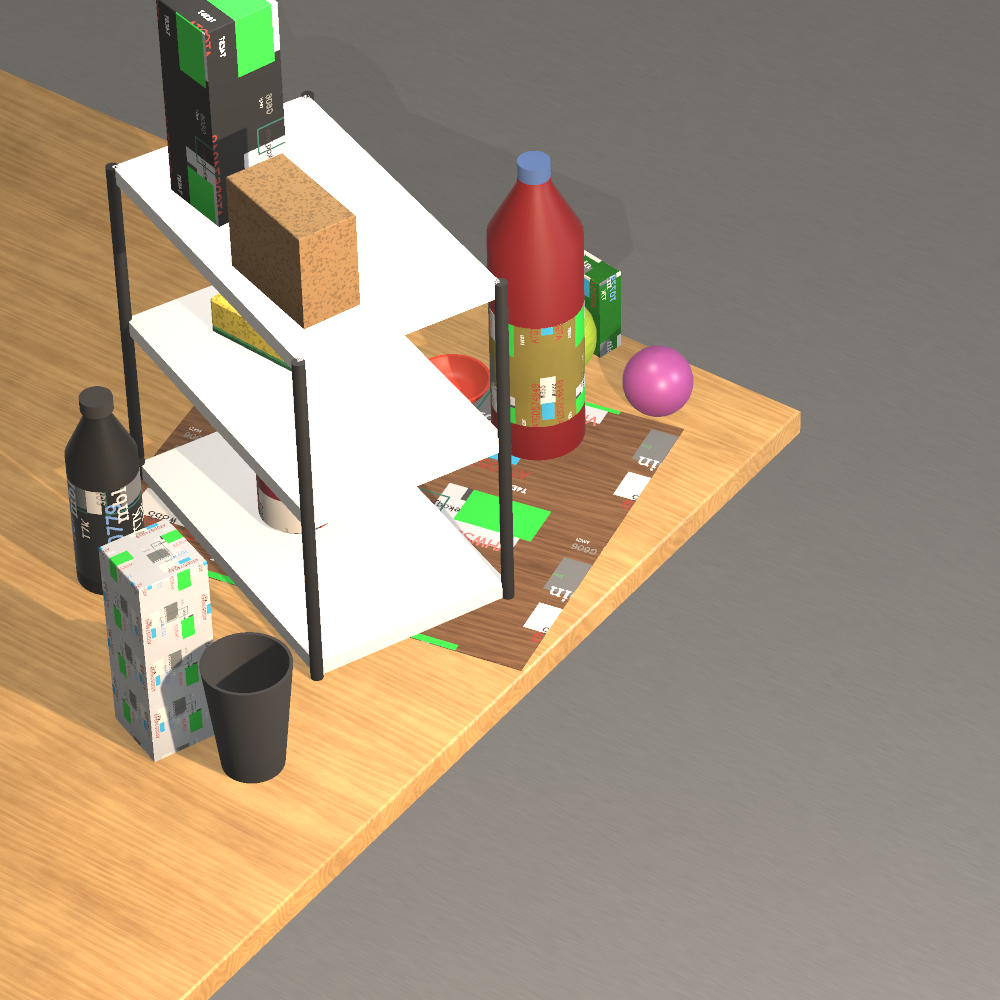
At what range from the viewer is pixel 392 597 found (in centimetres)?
408.9

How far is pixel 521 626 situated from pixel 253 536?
0.266 m

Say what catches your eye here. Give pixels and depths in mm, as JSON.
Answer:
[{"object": "bottle", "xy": [540, 312], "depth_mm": 4144}]

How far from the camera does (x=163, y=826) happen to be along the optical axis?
12.784ft

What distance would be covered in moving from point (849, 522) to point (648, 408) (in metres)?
1.051

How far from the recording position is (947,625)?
202.51 inches

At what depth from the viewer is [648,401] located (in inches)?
167.85

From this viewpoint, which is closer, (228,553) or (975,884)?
(228,553)

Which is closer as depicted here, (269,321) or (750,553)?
(269,321)

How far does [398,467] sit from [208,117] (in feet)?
1.135

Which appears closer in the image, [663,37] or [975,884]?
[975,884]

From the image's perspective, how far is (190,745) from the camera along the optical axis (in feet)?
13.026

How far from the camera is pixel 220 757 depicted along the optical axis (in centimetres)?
393.6

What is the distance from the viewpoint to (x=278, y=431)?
400.4 centimetres

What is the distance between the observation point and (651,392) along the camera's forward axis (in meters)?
4.258

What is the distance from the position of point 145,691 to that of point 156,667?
28 millimetres

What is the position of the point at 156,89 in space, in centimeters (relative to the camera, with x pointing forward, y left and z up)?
(596.5, 44.6, 53.4)

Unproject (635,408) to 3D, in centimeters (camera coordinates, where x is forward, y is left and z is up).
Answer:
(428.5, -12.6, 8.5)
